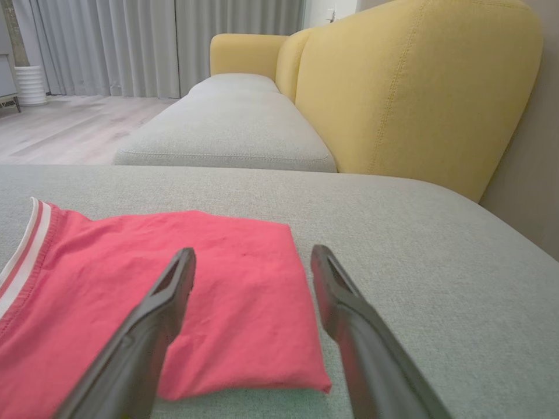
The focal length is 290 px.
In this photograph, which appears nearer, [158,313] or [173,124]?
[158,313]

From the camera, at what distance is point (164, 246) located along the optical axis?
218 mm

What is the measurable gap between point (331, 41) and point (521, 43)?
1.899 feet

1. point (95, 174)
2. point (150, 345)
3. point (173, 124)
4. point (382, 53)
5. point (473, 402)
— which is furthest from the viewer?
point (173, 124)

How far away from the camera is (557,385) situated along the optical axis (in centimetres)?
19.9

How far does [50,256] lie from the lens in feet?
0.645

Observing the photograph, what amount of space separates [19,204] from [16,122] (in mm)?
2708

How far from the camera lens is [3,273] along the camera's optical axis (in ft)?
0.548

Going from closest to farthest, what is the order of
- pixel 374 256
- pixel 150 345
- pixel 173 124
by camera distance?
1. pixel 150 345
2. pixel 374 256
3. pixel 173 124

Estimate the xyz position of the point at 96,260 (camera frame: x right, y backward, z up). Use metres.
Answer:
(-0.137, -0.199, -0.038)

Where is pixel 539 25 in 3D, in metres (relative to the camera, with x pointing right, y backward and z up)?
(0.473, -0.567, 0.336)

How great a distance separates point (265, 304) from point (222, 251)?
0.059m

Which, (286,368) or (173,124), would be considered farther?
(173,124)

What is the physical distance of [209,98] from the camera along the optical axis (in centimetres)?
120.0

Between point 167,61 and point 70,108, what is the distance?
1296mm

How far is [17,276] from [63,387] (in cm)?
8.6

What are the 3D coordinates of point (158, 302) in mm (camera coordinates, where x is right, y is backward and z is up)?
(-34, -77, -26)

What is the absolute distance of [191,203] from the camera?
0.334 meters

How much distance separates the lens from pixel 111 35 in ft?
10.669

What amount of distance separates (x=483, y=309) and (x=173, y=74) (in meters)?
4.012

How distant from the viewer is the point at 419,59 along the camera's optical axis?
568 millimetres

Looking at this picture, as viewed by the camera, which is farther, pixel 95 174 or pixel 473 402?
pixel 95 174

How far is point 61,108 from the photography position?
2.713 m
